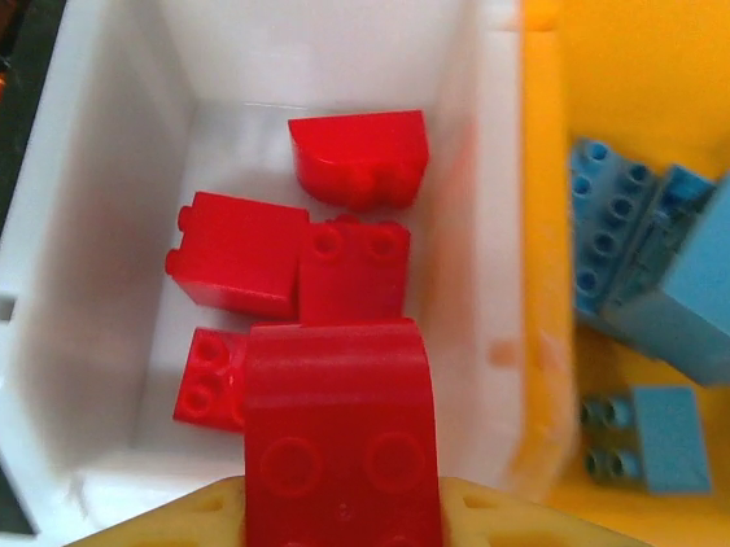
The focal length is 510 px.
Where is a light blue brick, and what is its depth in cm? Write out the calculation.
Location: (642, 433)
Edges: (640, 386), (649, 491)
Size in the image = √((649 - 640)² + (491 - 386)²) = 105 px
Physical size ≈ 3.0 cm
Depth = focal length · physical size / size in the image = 510 · 3.0 / 105 = 14.6 cm
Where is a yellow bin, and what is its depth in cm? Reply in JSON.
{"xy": [646, 77], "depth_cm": 17.7}
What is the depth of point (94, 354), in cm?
14.3
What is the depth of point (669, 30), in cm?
16.1
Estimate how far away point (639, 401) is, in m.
0.152
